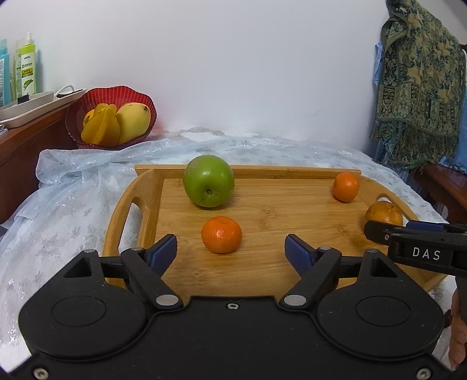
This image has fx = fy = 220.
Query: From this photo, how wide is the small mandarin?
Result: 3.7 centimeters
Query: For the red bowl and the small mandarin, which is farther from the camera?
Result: the red bowl
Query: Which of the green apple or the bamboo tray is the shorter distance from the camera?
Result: the bamboo tray
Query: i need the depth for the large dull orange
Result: 20.6 centimeters
